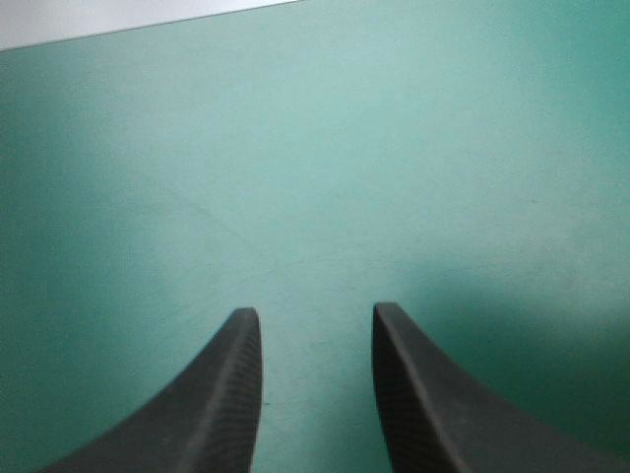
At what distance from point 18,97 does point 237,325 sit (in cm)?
46.8

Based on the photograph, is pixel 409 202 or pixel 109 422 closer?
pixel 109 422

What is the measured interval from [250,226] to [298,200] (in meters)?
0.053

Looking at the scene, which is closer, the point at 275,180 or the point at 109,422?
the point at 109,422

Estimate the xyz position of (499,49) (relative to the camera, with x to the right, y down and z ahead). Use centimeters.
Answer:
(20.8, -18.0, 54.2)

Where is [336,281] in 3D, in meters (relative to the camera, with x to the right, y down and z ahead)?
(0.021, 0.059, 0.414)

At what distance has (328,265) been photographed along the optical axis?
0.421m

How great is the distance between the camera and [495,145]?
1.603 feet

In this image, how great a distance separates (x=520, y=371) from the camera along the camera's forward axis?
0.394 metres

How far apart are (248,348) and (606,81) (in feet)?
1.767

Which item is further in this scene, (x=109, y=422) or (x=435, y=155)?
(x=435, y=155)

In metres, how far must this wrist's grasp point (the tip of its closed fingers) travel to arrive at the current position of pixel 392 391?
0.027

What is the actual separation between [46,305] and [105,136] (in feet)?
0.547

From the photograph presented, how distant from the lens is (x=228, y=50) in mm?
541

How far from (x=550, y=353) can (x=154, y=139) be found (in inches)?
15.54

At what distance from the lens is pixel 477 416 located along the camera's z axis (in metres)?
0.071

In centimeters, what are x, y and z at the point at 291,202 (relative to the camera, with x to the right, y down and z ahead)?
(-1.8, -0.9, 44.9)

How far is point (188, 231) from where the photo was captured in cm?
41.9

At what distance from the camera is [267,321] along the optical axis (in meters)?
0.387

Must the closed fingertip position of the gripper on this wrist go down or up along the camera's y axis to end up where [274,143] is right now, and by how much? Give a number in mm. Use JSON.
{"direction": "up", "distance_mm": 100}

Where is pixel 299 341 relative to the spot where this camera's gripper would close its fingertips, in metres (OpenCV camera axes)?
(-0.010, 0.070, 0.263)

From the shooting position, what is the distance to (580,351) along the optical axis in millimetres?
397

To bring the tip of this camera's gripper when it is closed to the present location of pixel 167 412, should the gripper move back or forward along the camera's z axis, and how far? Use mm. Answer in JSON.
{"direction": "back", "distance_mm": 45}

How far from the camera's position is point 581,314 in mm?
408
